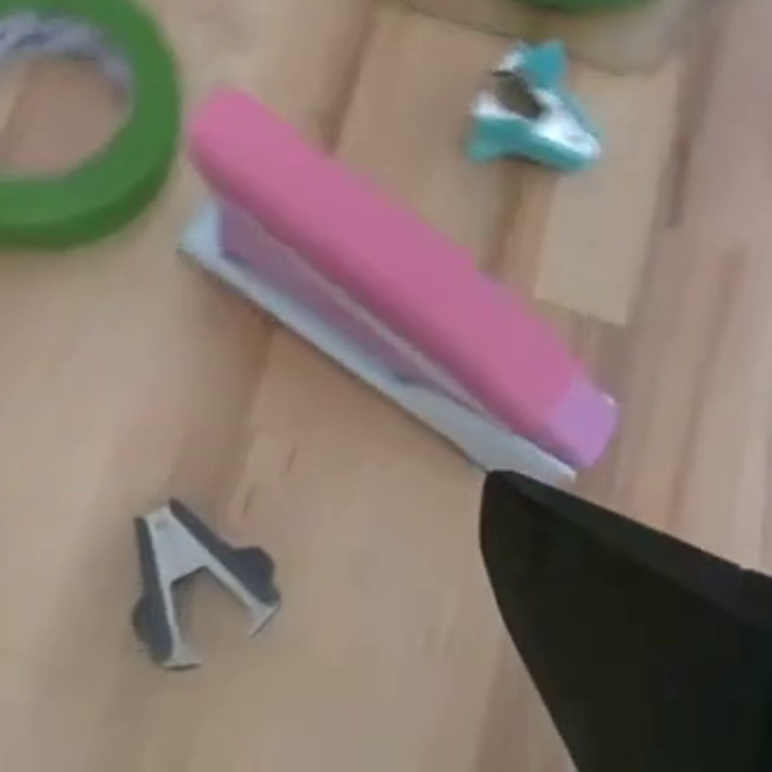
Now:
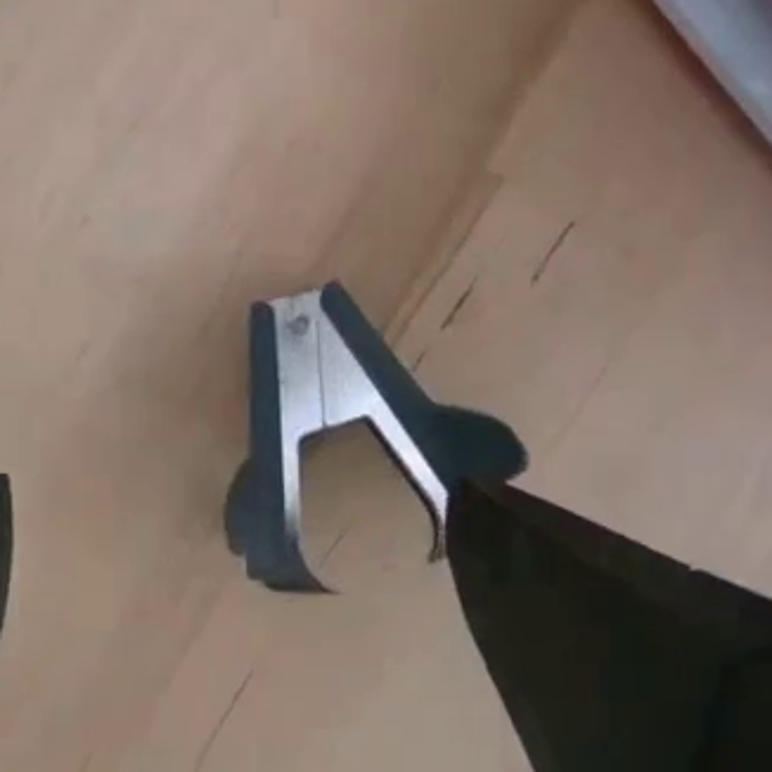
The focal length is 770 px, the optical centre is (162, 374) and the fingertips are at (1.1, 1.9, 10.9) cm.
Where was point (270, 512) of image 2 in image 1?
[160, 623]
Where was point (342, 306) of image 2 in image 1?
[181, 511]
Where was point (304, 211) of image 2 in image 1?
[154, 466]
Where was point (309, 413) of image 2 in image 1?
[174, 568]
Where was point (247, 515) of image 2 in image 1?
[147, 627]
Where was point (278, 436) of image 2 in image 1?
[158, 583]
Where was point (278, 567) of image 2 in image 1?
[167, 656]
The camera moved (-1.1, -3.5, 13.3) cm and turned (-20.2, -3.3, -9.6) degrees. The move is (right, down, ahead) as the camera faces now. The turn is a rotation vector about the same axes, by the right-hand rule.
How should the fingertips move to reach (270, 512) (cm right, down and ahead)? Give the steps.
In image 1: (160, 623)
Lens distortion: small
Corrected for the turn = (160, 623) rotated by (20.2, 3.3, 9.6) degrees = (186, 345)
Disparity in y = 345 - 512 = -167 px
Pixels from centre = 345 - 374 = -29 px
Depth = (focal length · move down - pixels from centre · move ahead) / disparity = (770 · (-3.5) - (-29) · 13.3) / (-167) = (-2695 - (-385.7)) / (-167) = -2309.3 / (-167) = 13.8 cm
Right of the camera = (x - centre x) · depth / focal length = (270 - 162) · 13.8 / 770 = 1.9 cm
Down from the camera = (y - centre y) · depth / focal length = (512 - 374) · 13.8 / 770 = 2.5 cm
From the fingertips = (right, down, depth) - fingertips = (1.9, 2.5, 13.8) - (1.1, 1.9, 10.9) = (0.8, 0.6, 2.9) cm
Is that point where the fingertips would close? no
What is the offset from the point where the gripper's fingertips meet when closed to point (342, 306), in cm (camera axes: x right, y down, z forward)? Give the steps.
In image 1: (181, 511)
Lens distortion: small
Corrected for the turn = (181, 511) rotated by (20.2, 3.3, 9.6) degrees = (225, 243)
Disparity in x = 225 - 342 = -117 px
Pixels from centre = 225 - 162 = 63 px
Depth = (focal length · move right - pixels from centre · move ahead) / disparity = (770 · (-1.1) - 63 · 13.3) / (-117) = (-847 - 837.9) / (-117) = -1684.9 / (-117) = 14.4 cm
Right of the camera = (x - centre x) · depth / focal length = (342 - 162) · 14.4 / 770 = 3.4 cm
Down from the camera = (y - centre y) · depth / focal length = (306 - 374) · 14.4 / 770 = -1.3 cm
From the fingertips = (right, down, depth) - fingertips = (3.4, -1.3, 14.4) - (1.1, 1.9, 10.9) = (2.3, -3.2, 3.5) cm
Is that point where the fingertips would close? no
